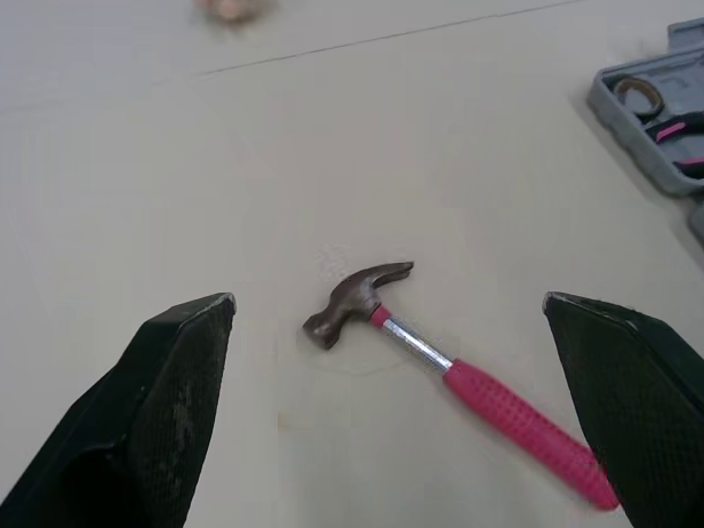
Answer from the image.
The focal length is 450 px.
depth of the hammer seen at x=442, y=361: 9.6 inches
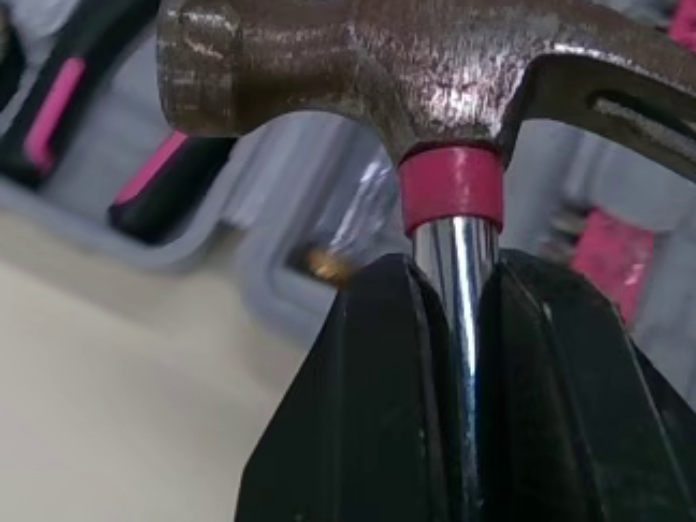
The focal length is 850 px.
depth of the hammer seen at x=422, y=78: 3.9 inches
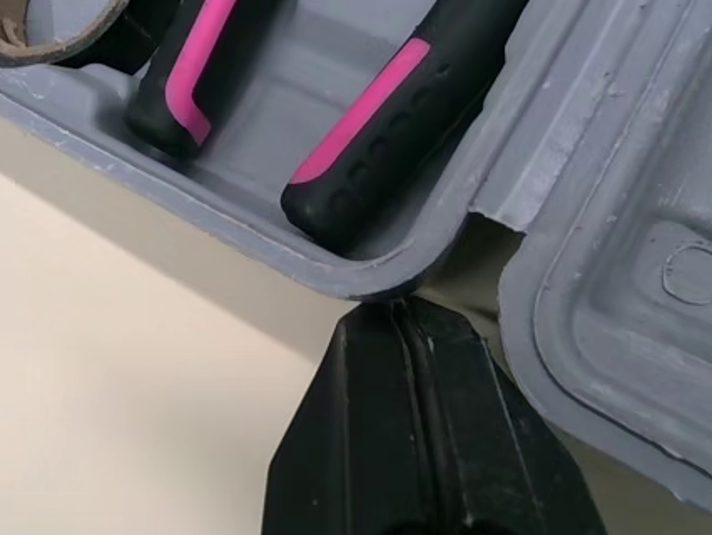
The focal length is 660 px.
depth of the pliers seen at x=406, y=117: 3.6 inches
